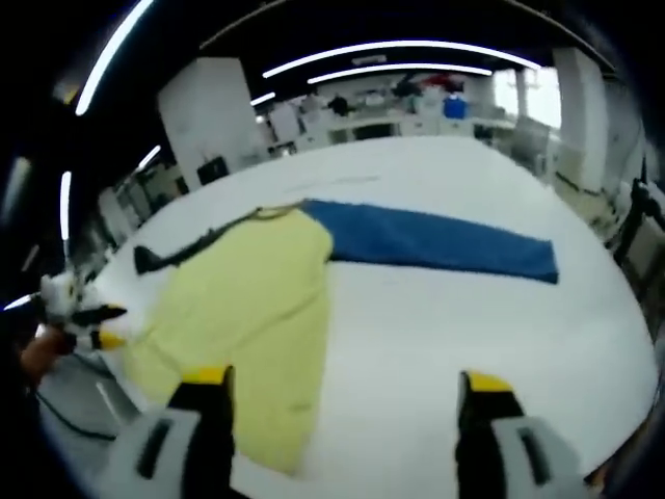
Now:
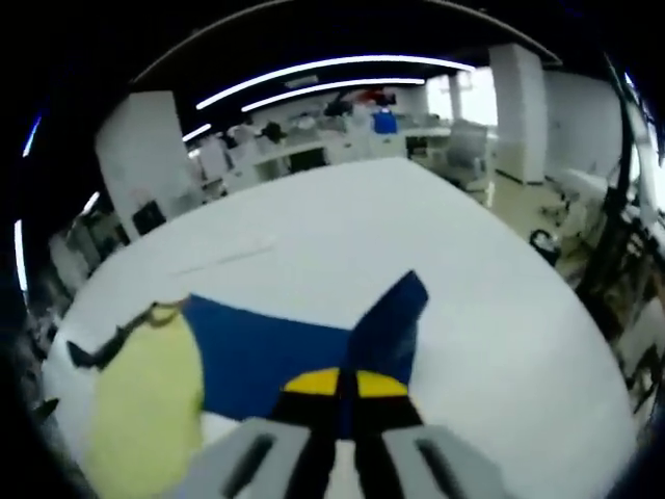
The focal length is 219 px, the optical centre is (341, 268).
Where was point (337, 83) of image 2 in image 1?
[405, 65]
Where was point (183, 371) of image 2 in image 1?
[309, 238]
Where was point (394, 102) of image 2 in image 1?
[461, 90]
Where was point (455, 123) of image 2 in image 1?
[520, 118]
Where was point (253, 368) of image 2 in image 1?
[381, 234]
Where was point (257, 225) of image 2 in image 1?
[355, 165]
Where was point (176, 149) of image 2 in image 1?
[244, 111]
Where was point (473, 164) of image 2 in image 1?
[535, 161]
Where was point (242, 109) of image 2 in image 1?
[308, 81]
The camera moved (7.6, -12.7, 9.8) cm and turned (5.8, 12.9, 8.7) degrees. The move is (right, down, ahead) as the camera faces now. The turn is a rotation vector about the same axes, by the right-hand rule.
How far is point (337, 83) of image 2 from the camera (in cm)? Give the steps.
In image 1: (405, 65)
Lens distortion: too large to triangulate
Estimated depth ≈ 447.2 cm
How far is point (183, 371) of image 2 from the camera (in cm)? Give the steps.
In image 1: (309, 238)
Lens distortion: too large to triangulate
Estimated depth ≈ 19.4 cm
